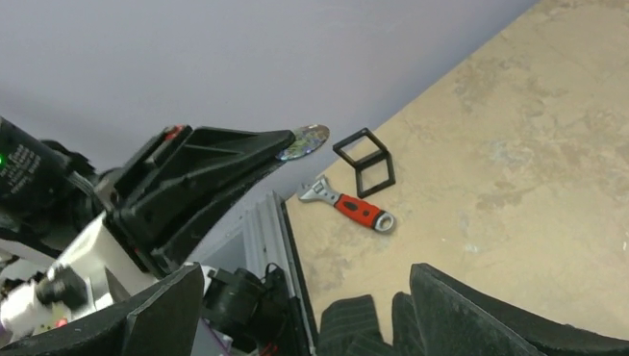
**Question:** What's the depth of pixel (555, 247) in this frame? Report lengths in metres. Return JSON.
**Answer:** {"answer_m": 0.47}

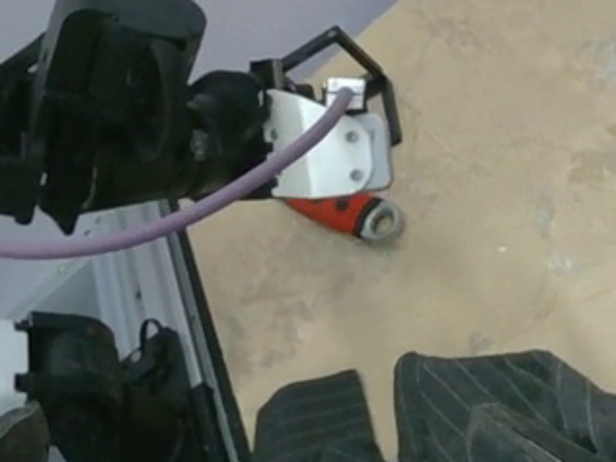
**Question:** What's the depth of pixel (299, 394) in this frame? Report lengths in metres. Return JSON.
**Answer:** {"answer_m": 0.58}

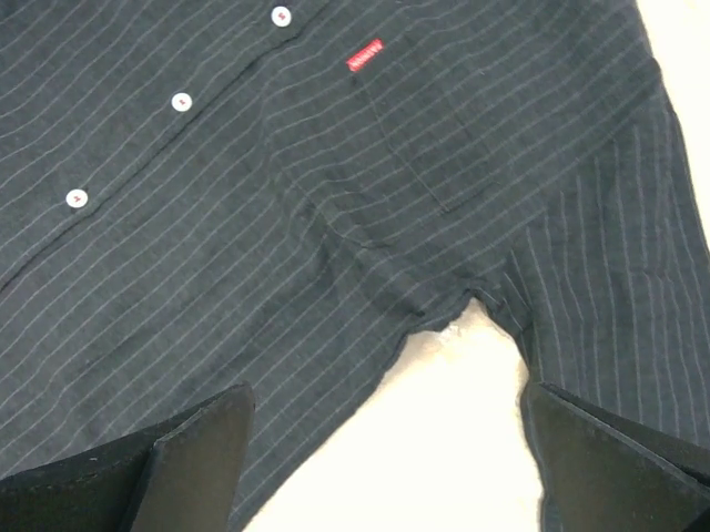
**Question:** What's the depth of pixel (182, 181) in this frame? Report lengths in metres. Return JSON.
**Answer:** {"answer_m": 0.32}

